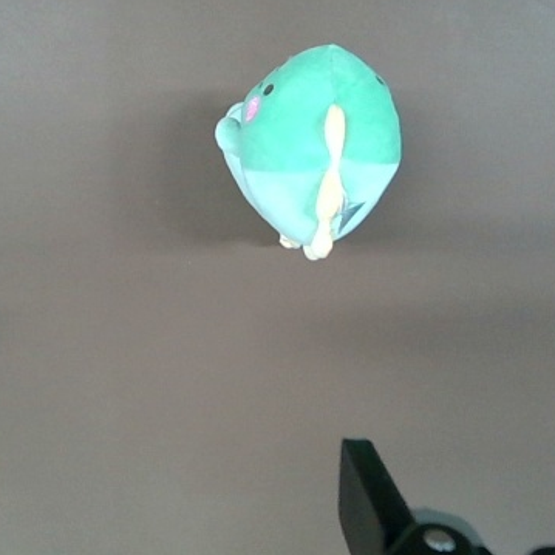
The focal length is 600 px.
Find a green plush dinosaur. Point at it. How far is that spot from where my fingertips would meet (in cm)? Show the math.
Where the fingertips would meet: pixel (170, 453), depth: about 16.4 cm
Green plush dinosaur: pixel (309, 144), depth: about 35.1 cm
Ahead = object depth - fingertip depth = 35.1 - 16.4 = 18.7 cm
Right of the fingertips: about 7.0 cm
Down from the fingertips: about -11.3 cm
Straight-line distance = sqrt(ahead^2 + right^2 + down^2) = sqrt(18.7^2 + 7.0^2 + (-11.3)^2) = 22.9 cm
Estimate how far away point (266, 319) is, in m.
0.561
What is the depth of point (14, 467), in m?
0.598
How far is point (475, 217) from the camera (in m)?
0.537
